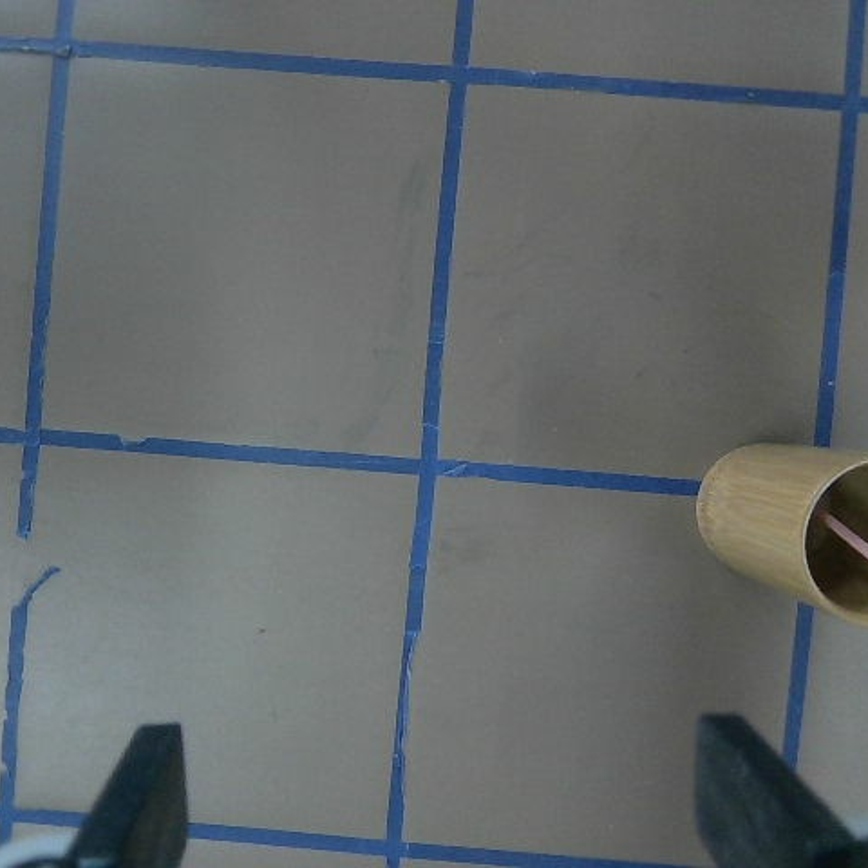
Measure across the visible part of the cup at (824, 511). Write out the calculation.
True span ≈ 7.7 cm
Edge pixels: (817, 607), (829, 450)
Span in the image = √((829 - 817)² + (607 - 450)²) = 157 px
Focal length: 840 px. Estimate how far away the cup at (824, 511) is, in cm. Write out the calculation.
Distance from the camera = focal length · true span / span in the image = 840 · 7.7 / 157 = 41.2 cm
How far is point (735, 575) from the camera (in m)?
0.518
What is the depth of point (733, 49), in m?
0.507
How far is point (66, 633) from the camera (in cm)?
52.8
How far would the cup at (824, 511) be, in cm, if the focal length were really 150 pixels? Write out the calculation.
Distance from the camera = focal length · true span / span in the image = 150 · 7.7 / 157 = 7.4 cm
